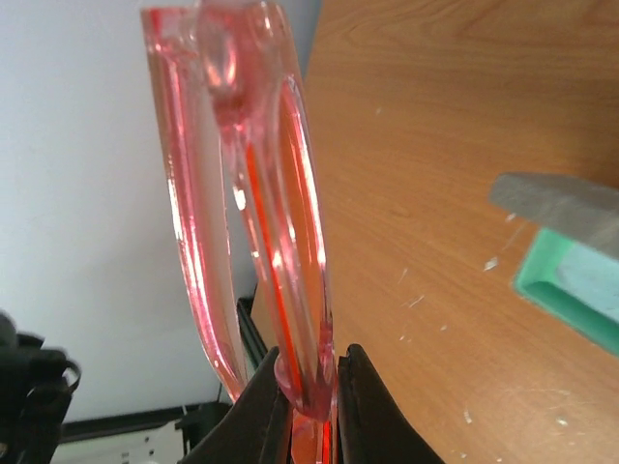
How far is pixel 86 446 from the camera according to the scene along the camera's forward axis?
0.703 metres

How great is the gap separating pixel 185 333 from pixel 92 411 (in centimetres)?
24.2

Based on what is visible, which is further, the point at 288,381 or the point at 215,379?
the point at 215,379

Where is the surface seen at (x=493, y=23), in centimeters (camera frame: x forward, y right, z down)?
(29.7, 14.7, -16.4)

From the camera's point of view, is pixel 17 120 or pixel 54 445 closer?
pixel 54 445

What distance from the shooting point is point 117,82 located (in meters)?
0.566

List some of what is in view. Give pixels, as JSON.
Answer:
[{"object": "red-orange translucent thin-framed sunglasses", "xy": [262, 193]}]

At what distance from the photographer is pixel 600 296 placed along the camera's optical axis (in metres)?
0.217

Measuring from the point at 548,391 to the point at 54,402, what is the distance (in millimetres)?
287

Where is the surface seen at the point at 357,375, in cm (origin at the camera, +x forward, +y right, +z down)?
(7.4, 0.9, 2.9)

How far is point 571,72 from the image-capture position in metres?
0.243

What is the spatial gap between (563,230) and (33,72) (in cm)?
65.1

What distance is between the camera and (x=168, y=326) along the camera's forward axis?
75.8cm

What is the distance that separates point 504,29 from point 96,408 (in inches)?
36.02

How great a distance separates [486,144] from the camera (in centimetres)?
29.7

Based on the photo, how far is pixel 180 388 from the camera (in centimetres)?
83.0

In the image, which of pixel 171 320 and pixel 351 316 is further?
pixel 171 320

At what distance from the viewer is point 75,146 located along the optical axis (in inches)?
22.71
